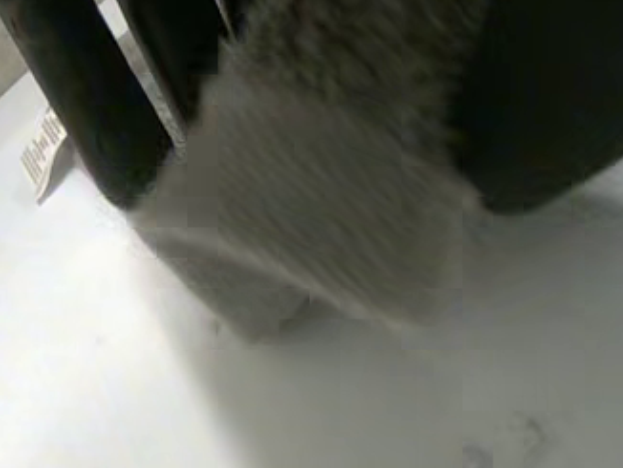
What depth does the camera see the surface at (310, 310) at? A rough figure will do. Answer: ~6in
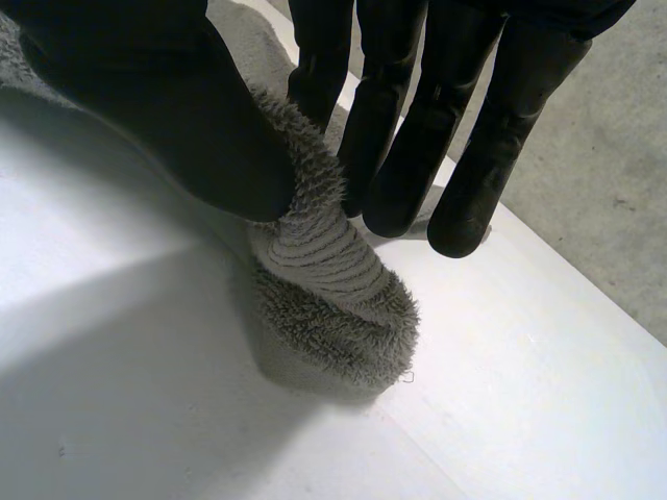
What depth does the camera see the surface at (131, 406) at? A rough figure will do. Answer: ~5in
